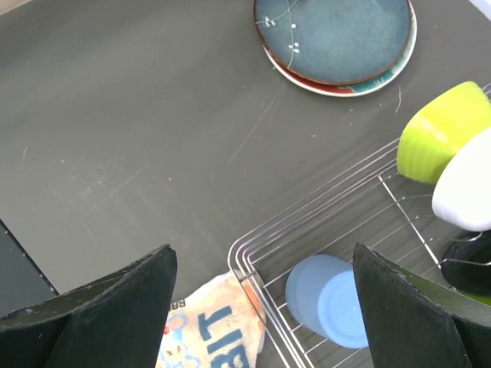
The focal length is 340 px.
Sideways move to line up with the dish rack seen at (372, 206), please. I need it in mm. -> Just about 134 millimetres right.
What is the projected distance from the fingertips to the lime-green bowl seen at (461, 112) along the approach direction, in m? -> Around 0.185 metres to go.
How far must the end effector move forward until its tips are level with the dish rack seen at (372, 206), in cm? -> Roughly 20.0 centimetres ahead of the tips.
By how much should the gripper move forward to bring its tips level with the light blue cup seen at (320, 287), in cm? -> 4.3 centimetres along the approach axis.
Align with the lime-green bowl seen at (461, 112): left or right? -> Right, I think.
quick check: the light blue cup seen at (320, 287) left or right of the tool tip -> The light blue cup seen at (320, 287)? right.
